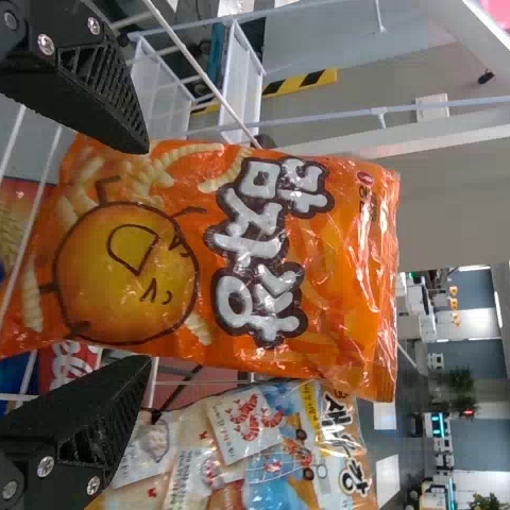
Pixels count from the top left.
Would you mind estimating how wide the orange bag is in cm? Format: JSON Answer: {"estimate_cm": 13.7}
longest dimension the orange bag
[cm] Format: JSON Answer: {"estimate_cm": 20.9}
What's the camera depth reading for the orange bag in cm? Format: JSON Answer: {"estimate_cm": 23.2}
